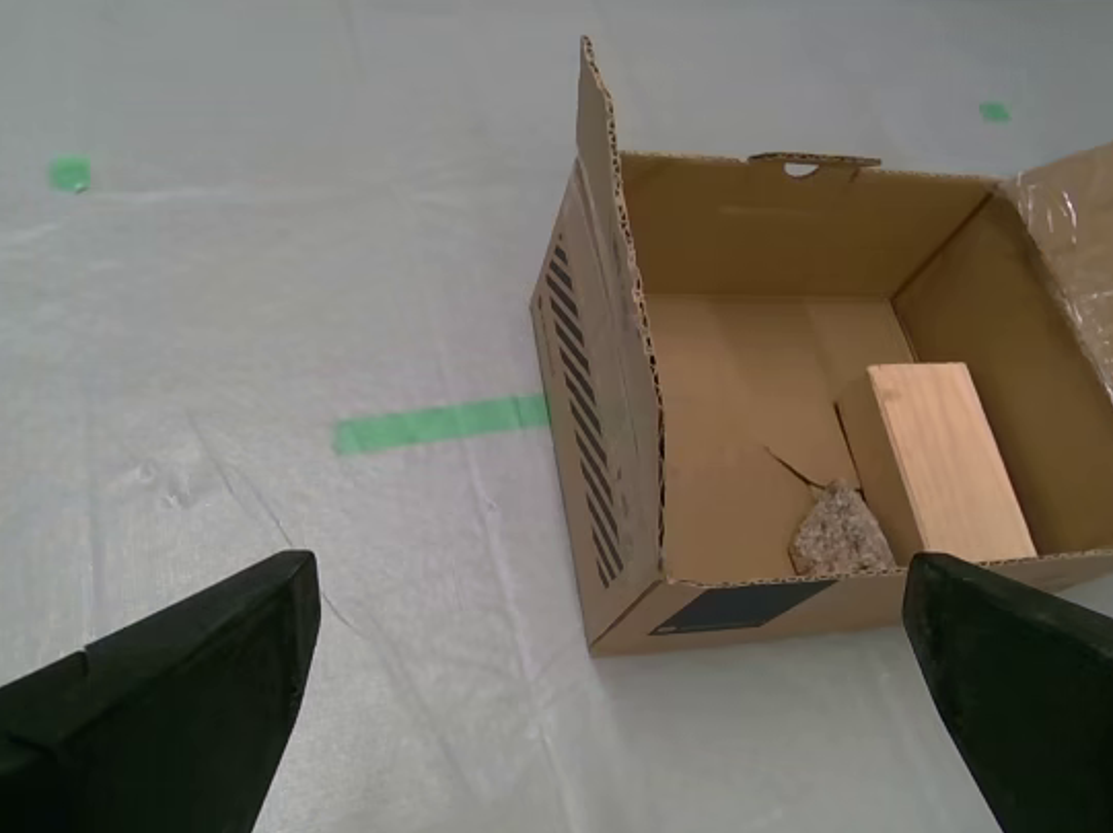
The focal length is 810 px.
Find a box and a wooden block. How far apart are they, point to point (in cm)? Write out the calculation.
Box: pixel (716, 293), depth: about 46.6 cm
Wooden block: pixel (932, 472), depth: about 39.4 cm
Offset in the image plane: about 13.6 cm
Depth offset = 46.6 - 39.4 = 7.2 cm
Straight-line distance = sqrt(offset in the image plane^2 + depth offset^2) = sqrt(13.6^2 + 7.2^2) = 15.4 cm
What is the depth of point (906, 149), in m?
0.582
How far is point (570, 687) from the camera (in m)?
0.356
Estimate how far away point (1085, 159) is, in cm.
37.7
